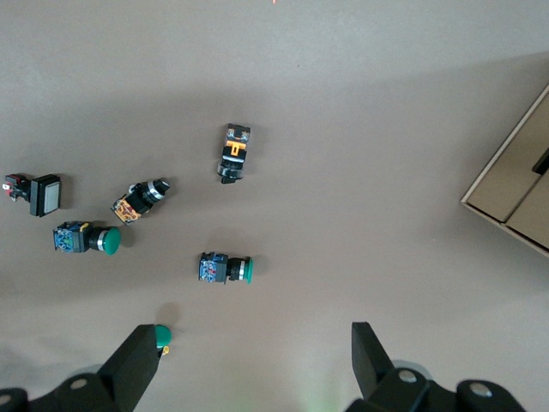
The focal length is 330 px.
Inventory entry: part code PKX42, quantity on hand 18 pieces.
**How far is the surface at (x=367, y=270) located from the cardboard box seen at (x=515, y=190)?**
0.232 m

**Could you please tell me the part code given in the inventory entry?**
The part code in the entry is PKX42.

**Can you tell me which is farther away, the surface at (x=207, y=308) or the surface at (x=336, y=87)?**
the surface at (x=207, y=308)

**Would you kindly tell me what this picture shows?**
Several small, mostly dark objects, some with teal ends, lie scattered on a pale surface, with black gripper fingers at the bottom and part of a tan box-like object at the right.

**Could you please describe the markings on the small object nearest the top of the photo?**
It has an orange marking on its dark body.

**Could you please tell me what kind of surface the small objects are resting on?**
A plain, pale grey surface

